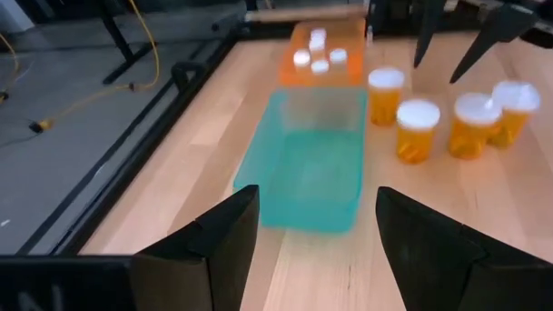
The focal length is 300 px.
(1) If the gripper moves 600 mm in the direction it points, is it still short of the teal bin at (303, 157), or not?
(A) No (B) Yes
Solution: A
(2) For alignment with the white round bottle cap at (419, 111), what lateral step should the arm take?
(A) left by 131 mm (B) right by 131 mm
Solution: B
(3) How much reach is still needed along the approach axis to get level with the white round bottle cap at (419, 111)?
(A) 135 mm (B) 231 mm (C) 46 mm (D) 79 mm
Solution: B
